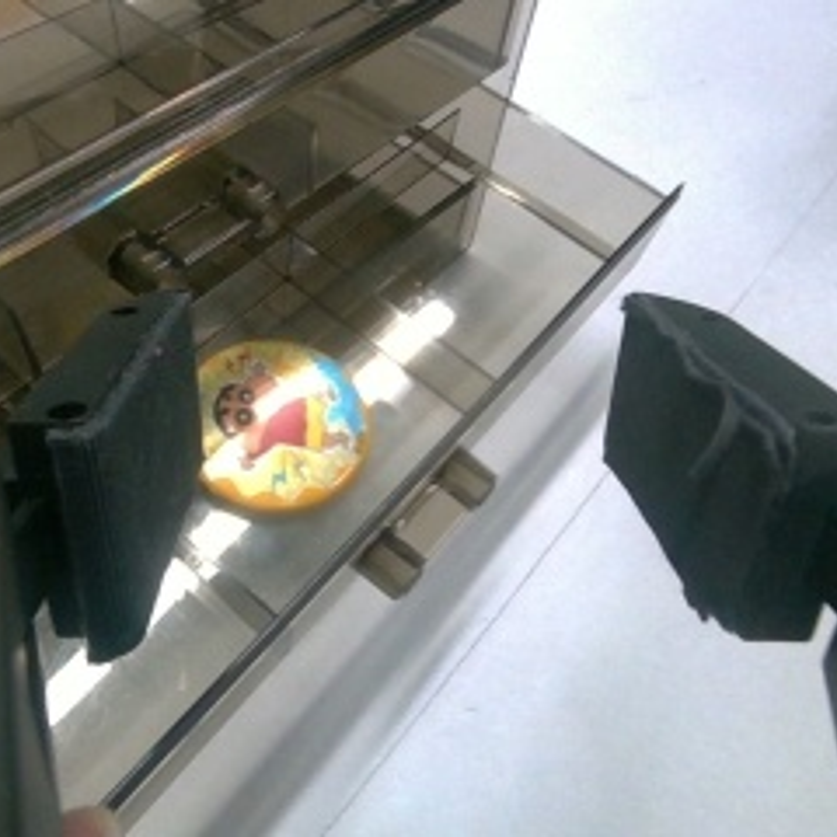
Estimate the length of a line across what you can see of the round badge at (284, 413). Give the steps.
True span ~ 4.1 cm
Endpoints: (284, 343), (284, 507)
Span in the image = 507 - 343 = 164 px
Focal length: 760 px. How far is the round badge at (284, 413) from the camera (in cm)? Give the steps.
Distance from the camera = focal length * true span / span in the image = 760 * 4.1 / 164 = 19.0 cm
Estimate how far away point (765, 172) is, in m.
0.31
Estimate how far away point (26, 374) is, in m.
0.13
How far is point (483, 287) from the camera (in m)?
0.25
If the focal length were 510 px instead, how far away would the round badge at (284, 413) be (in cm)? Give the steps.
Distance from the camera = focal length * true span / span in the image = 510 * 4.1 / 164 = 12.8 cm
